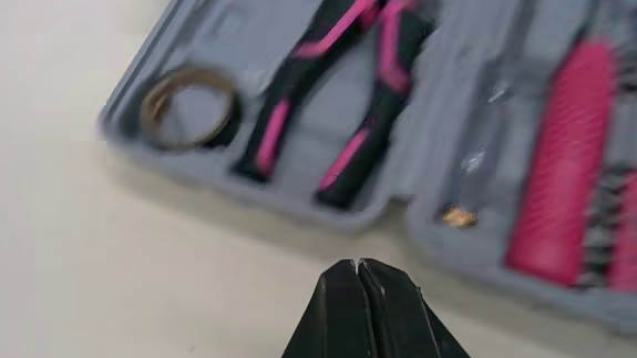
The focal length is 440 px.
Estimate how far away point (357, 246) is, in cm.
17.3
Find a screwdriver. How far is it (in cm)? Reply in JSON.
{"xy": [546, 251], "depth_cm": 15.1}
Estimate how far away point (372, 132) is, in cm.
17.1
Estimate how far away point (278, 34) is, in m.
0.20
